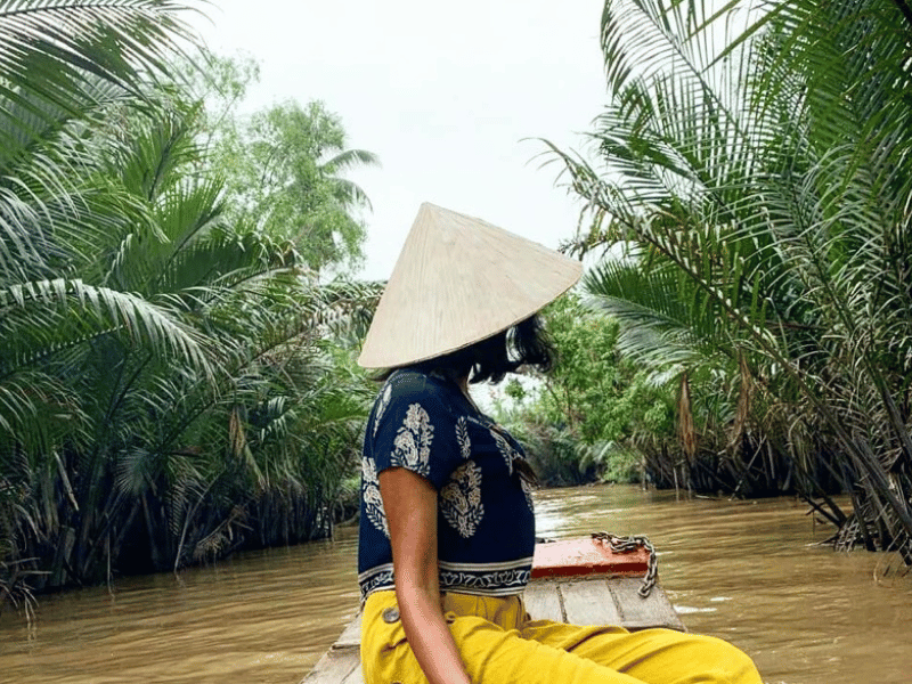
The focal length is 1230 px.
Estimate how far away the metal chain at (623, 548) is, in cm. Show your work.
Edges: (593, 532), (646, 597)
Actual size ≈ 34.1 cm
Size in the image = √((646 − 593)² + (597 − 532)²) = 84 px
Distance from the camera = focal length × actual size / size in the image = 1230 × 34.1 / 84 = 499.3 cm
